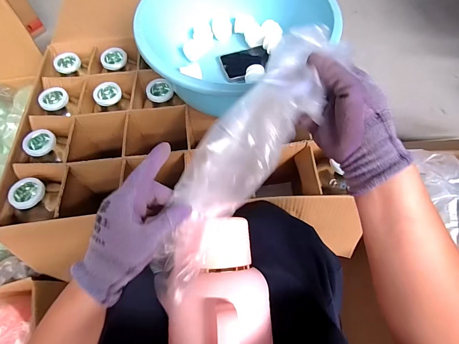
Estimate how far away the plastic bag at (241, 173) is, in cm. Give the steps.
Edges: (342, 44), (155, 287)
True size ≈ 33.0 cm
Size in the image = √((342 - 155)² + (287 - 44)²) = 307 px
Focal length ≈ 290 px
Depth = focal length × true size / size in the image = 290 × 33.0 / 307 = 31.2 cm
